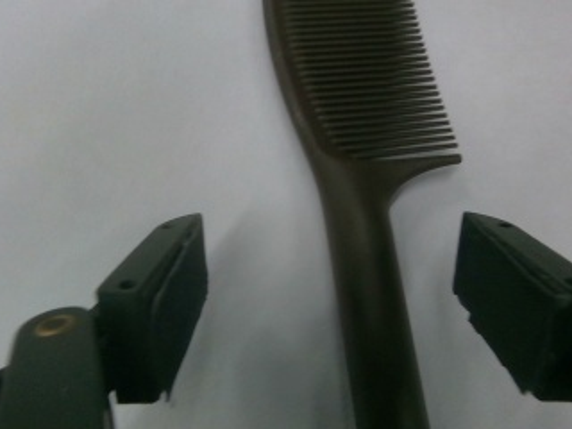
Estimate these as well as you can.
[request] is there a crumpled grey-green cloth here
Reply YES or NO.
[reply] NO
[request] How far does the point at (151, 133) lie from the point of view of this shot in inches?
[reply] 5.1 inches
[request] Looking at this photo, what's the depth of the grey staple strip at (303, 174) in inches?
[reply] can't see any grey staple strip
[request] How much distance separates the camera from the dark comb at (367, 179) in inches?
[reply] 4.5 inches
